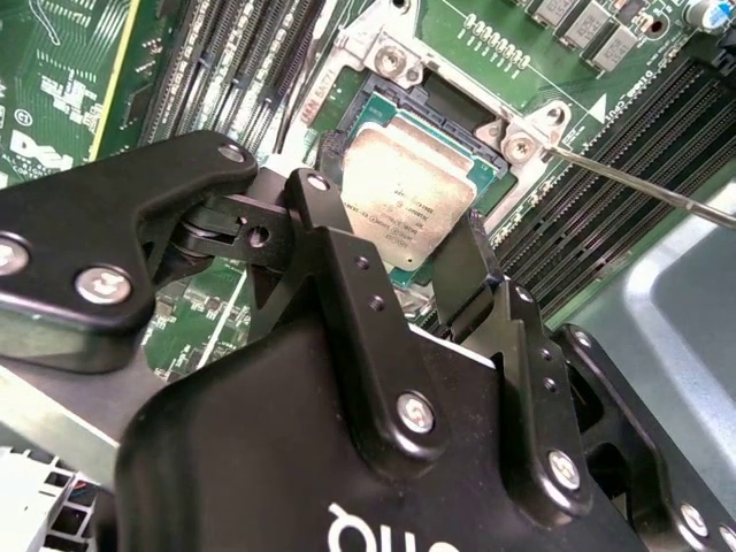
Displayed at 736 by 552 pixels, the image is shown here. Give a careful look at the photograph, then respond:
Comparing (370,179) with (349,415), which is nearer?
(349,415)

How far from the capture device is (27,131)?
0.144m

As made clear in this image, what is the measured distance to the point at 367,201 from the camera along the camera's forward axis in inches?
5.76

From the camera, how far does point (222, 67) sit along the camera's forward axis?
12.9 centimetres

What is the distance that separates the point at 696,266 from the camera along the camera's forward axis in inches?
5.97

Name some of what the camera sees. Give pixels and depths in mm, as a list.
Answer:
- dark socket (451, 115): 137 mm
- cpu (408, 185): 142 mm

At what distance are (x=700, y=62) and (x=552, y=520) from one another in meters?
0.125

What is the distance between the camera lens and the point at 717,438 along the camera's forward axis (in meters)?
0.121

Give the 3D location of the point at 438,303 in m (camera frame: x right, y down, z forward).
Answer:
(0.024, 0.009, 0.149)

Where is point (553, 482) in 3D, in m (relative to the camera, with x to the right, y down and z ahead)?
(0.029, 0.033, 0.071)

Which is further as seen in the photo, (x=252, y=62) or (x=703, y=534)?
(x=252, y=62)

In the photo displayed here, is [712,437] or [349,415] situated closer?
[349,415]

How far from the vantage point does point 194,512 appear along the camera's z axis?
4.9 centimetres

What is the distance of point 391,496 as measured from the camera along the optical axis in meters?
0.062

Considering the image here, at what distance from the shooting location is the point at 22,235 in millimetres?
62

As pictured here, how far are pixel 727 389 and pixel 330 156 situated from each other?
13.0cm

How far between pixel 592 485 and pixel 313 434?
55mm

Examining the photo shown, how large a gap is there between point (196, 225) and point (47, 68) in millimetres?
81
